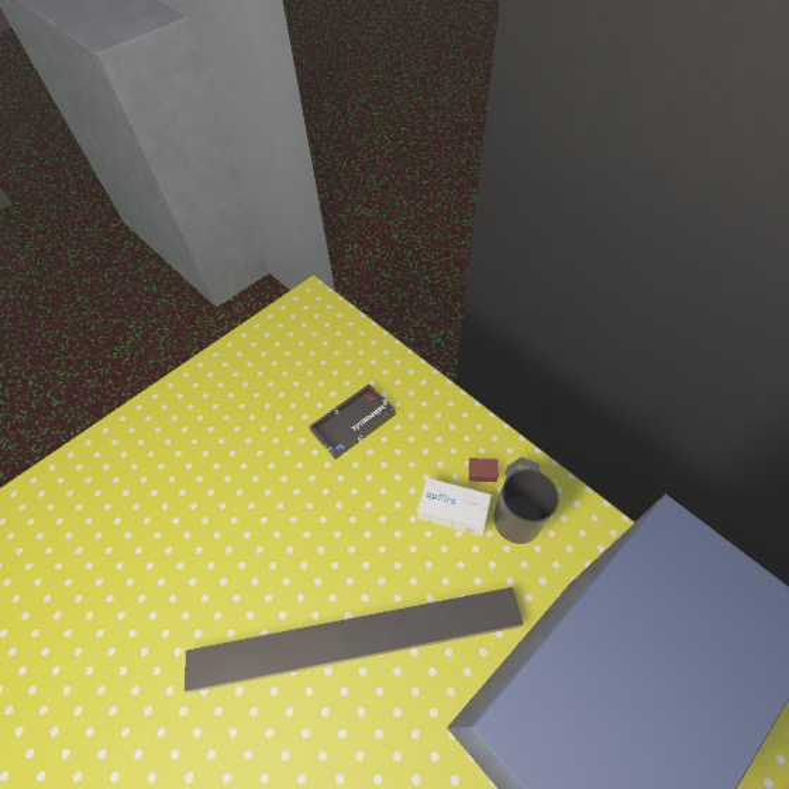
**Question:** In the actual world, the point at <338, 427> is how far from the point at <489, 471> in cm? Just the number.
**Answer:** 17

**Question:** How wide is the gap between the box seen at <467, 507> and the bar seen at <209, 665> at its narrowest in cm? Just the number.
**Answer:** 5

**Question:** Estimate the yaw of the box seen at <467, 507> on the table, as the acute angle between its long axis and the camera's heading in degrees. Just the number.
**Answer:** 70

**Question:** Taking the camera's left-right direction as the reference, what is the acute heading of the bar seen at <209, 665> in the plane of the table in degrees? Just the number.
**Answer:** 10

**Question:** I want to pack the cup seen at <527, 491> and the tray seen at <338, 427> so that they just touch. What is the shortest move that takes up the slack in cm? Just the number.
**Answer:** 14

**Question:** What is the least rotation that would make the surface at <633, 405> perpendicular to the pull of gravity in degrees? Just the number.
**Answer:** 90

